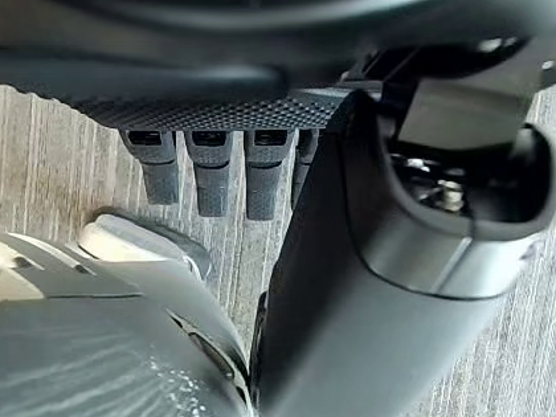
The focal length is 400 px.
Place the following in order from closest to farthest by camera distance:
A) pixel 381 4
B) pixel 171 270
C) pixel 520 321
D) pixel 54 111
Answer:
pixel 381 4 < pixel 171 270 < pixel 54 111 < pixel 520 321

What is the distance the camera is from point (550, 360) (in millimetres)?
658

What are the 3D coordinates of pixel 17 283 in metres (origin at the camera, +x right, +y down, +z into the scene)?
(-0.063, 0.018, 0.092)

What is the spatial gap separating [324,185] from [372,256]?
0.050ft

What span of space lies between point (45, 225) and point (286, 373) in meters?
0.551

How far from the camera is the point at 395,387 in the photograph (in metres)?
0.095

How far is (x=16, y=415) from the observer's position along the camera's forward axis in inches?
2.48

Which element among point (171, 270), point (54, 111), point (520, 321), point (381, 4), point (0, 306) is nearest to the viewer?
point (381, 4)

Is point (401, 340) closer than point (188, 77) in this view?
No

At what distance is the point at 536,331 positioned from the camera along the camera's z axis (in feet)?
2.116

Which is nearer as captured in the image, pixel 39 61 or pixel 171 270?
pixel 39 61

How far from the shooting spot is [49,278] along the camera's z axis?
0.324ft

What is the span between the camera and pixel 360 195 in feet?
0.219

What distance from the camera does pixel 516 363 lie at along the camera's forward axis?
0.647 meters

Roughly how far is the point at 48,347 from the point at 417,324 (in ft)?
0.235

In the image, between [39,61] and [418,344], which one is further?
[418,344]

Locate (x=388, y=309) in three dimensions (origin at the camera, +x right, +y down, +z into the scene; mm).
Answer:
(20, 19, 77)

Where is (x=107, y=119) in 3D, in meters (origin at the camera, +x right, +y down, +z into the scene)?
(-0.042, -0.022, 0.094)

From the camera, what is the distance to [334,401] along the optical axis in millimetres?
103

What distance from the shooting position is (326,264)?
78 mm

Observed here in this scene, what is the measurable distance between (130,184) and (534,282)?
0.602m

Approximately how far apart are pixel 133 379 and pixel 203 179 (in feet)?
0.373

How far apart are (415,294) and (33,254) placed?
9.7 cm
